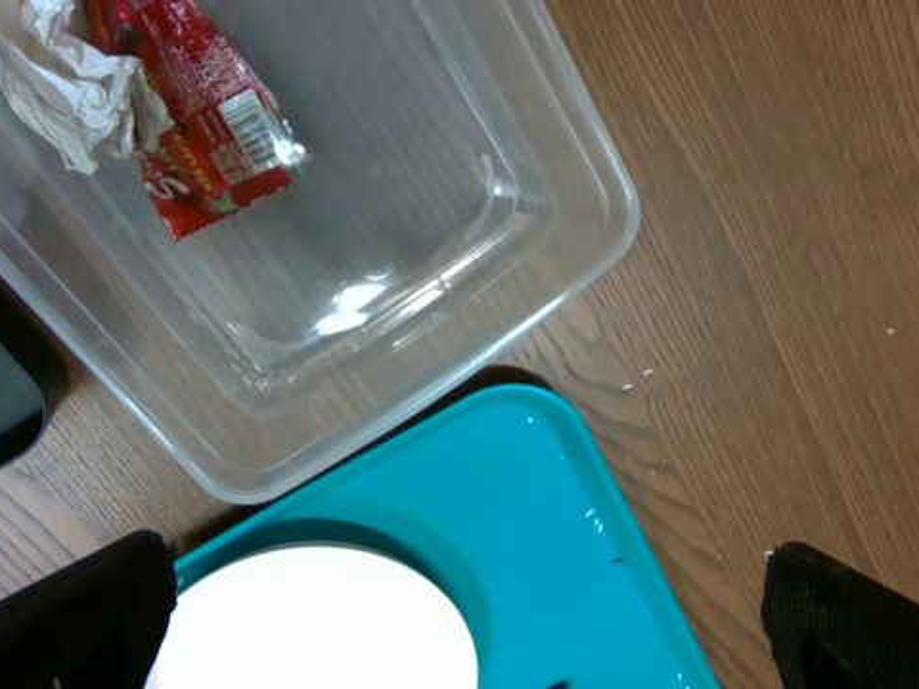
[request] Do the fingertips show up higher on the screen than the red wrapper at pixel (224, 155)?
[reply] No.
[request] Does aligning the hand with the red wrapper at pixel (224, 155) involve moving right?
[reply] No.
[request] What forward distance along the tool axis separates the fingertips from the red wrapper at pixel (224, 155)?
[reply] Roughly 19.9 centimetres.
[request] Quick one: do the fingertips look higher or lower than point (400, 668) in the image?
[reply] Higher.
